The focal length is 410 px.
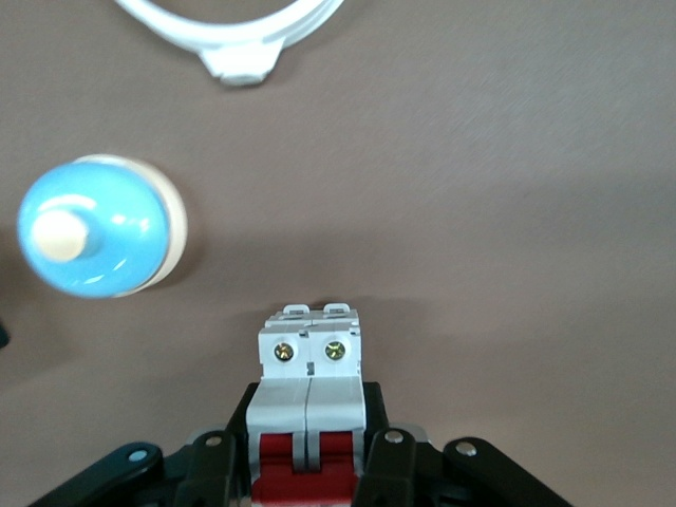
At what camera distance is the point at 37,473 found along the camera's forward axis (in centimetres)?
21.9

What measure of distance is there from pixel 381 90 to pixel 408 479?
0.153 meters

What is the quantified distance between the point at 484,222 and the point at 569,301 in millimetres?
57

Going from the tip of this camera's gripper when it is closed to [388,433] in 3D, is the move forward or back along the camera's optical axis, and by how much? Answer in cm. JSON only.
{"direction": "back", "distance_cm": 4.7}

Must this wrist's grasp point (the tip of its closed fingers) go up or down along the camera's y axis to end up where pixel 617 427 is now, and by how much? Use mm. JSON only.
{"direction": "down", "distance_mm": 27}

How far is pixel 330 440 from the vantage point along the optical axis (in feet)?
0.403

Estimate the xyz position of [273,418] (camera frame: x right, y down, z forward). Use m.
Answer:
(-0.020, 0.049, 0.123)

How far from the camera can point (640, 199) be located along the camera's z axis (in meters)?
0.185

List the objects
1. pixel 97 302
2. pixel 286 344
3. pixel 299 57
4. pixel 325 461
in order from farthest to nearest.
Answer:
1. pixel 97 302
2. pixel 299 57
3. pixel 286 344
4. pixel 325 461

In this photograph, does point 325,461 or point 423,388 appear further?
point 423,388

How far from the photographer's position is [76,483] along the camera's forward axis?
3.84 inches

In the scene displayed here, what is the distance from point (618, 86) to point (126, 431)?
0.290 metres

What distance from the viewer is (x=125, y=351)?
8.10 inches

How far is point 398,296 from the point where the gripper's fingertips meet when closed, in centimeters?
6.5

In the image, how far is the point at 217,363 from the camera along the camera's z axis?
205 mm

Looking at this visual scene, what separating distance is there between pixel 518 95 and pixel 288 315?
0.458 ft

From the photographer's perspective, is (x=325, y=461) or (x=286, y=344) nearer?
(x=325, y=461)

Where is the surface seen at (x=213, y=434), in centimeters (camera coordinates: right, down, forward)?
(-3.7, 5.2, 11.8)

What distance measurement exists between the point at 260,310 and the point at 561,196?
0.151 m

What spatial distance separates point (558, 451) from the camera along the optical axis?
0.678 feet

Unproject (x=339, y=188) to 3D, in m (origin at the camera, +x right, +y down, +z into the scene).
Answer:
(0.000, -0.031, 0.189)

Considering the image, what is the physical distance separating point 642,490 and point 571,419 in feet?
0.179

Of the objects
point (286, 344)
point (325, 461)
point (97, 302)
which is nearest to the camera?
point (325, 461)

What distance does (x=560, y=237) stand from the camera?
0.189 m

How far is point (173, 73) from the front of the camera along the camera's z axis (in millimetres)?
182

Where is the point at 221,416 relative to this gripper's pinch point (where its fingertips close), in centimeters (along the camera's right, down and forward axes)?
(-5.1, 2.4, 4.6)

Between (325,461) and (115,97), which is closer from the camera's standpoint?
(325,461)
